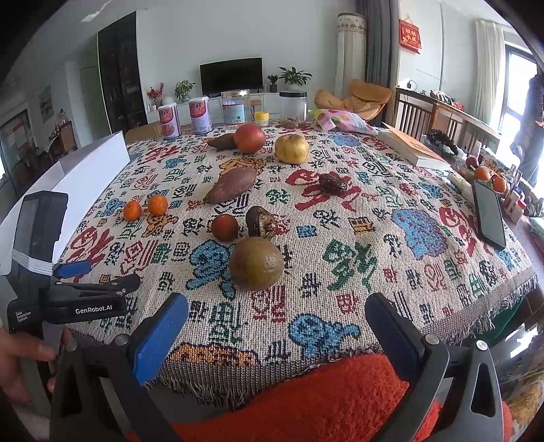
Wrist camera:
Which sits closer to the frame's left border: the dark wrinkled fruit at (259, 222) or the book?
The dark wrinkled fruit
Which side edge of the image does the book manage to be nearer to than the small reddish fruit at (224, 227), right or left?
Right
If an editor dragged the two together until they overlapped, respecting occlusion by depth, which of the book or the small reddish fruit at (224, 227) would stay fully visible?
The small reddish fruit
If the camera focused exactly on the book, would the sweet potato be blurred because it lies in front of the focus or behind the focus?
In front of the focus
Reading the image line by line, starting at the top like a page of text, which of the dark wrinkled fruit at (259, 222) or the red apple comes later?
The dark wrinkled fruit
